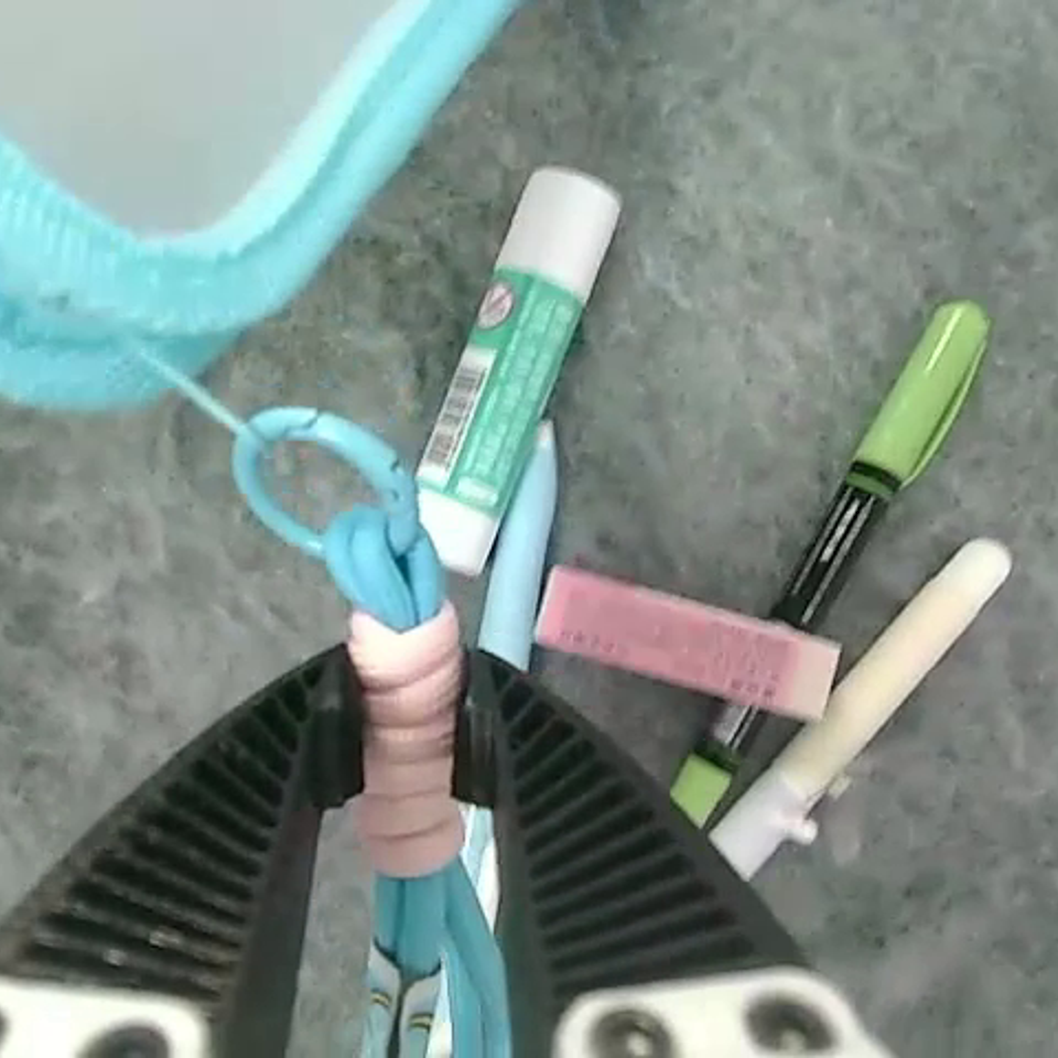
The physical width of the pink eraser at (684, 640) comes out to 0.7 in.
The span of the pink eraser at (684, 640) along its longest direction is 2.3 in.
The white pen at (865, 697) and the light blue pen at (521, 552) sit about 3.2 in from each other.
